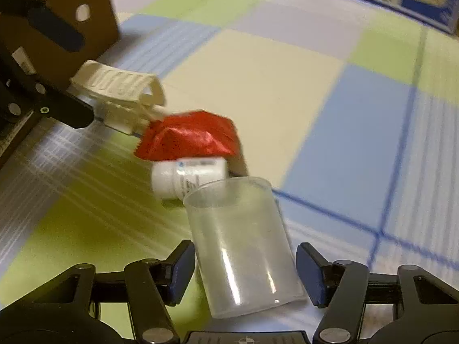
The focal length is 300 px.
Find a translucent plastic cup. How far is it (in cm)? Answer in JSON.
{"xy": [247, 269], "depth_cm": 13.4}
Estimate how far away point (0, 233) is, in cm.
18.3
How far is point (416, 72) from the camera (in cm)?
27.6
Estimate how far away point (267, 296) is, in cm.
12.9
